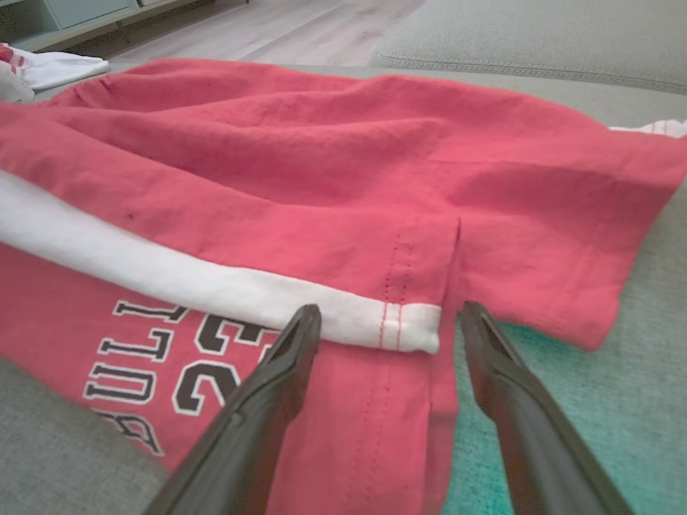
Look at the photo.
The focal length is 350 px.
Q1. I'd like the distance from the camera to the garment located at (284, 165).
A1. 167 mm

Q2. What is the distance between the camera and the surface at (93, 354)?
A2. 120 mm

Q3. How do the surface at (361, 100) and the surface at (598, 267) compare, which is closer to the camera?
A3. the surface at (598, 267)

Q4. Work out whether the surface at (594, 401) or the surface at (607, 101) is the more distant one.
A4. the surface at (607, 101)

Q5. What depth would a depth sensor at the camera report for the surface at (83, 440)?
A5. 116 mm

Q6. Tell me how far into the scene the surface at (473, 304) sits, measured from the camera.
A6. 96 mm

